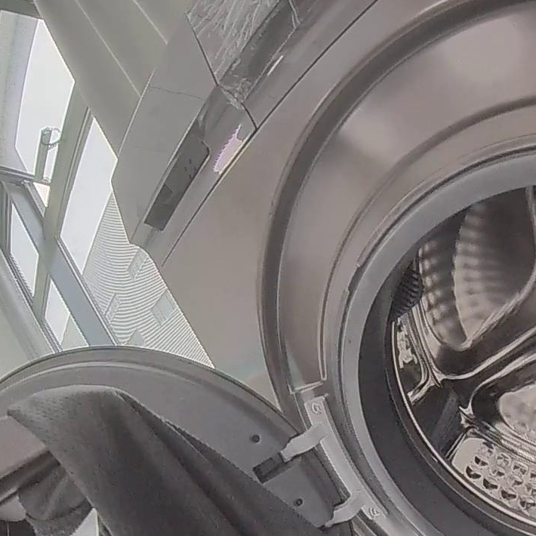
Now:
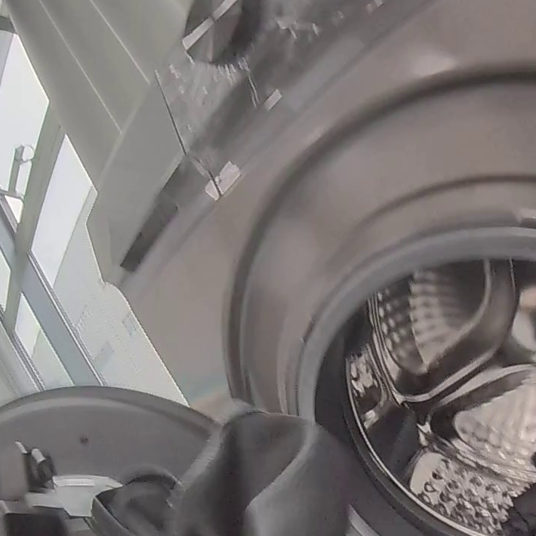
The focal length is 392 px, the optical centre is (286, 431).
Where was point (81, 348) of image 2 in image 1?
[111, 335]
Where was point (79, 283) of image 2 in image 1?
[109, 268]
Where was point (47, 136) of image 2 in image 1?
[73, 117]
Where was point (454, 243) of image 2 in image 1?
[525, 168]
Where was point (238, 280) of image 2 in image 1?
[273, 227]
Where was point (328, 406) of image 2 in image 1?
[372, 373]
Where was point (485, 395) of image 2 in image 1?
[531, 375]
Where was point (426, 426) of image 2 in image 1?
[467, 408]
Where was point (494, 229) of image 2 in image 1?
out of view
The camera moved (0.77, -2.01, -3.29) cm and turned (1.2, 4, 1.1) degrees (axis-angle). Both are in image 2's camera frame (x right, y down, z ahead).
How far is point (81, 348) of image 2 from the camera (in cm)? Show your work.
Same point in image 1: (111, 335)
Lens distortion: too large to triangulate
Depth ≈ 247.6 cm
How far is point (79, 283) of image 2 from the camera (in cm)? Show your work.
Same point in image 1: (109, 268)
Lens distortion: too large to triangulate
Depth ≈ 206.4 cm
